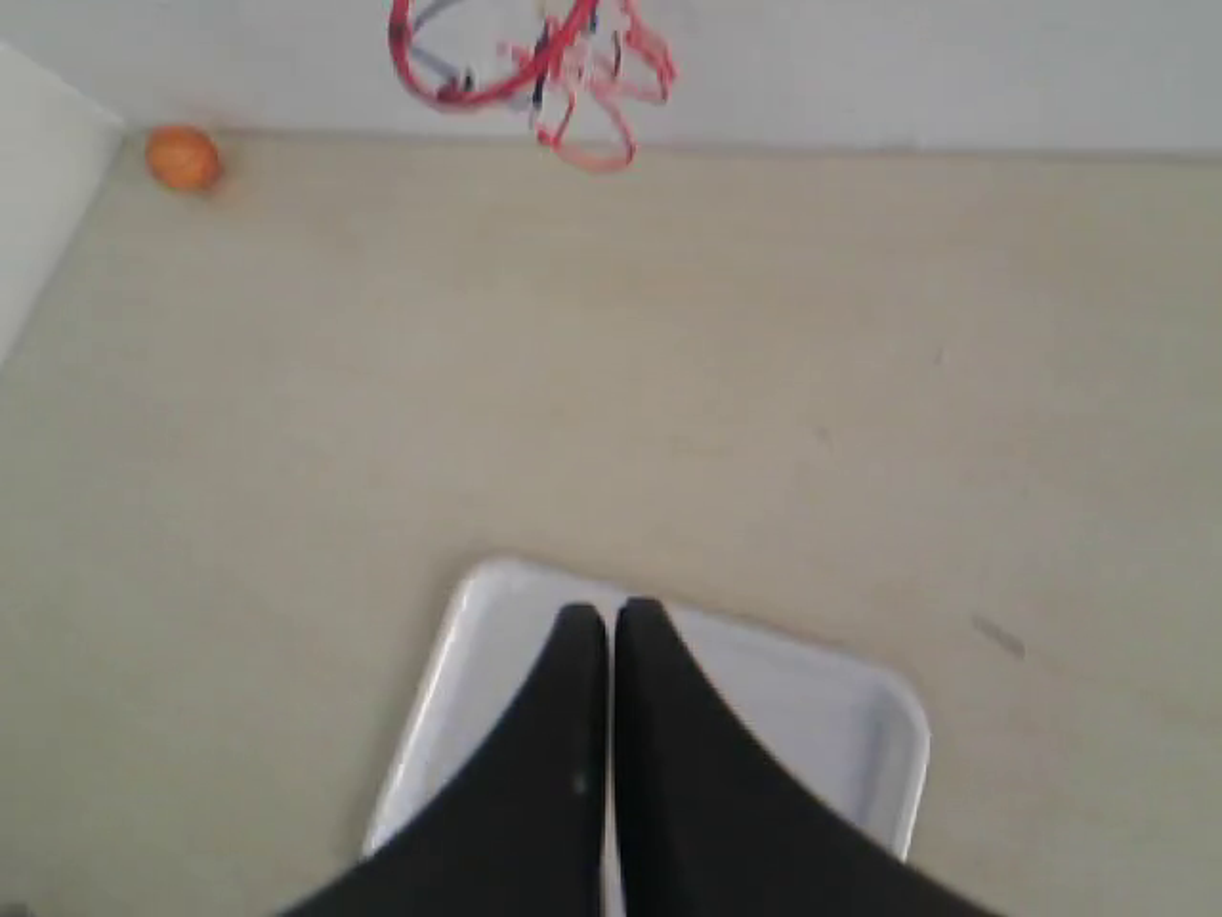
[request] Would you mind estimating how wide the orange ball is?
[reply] 6.1 centimeters
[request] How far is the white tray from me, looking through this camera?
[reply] 40.1 centimeters
